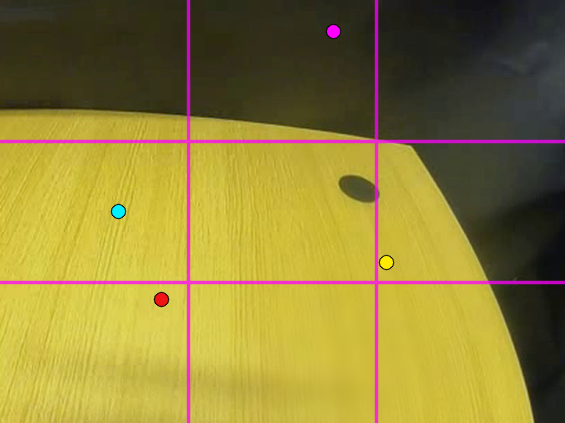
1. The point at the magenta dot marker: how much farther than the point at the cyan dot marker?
9.6 cm.
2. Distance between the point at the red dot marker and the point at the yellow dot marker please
24.6 cm.
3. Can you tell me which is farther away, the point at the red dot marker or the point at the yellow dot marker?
The point at the yellow dot marker.
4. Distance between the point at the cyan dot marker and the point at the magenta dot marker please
37.2 cm.
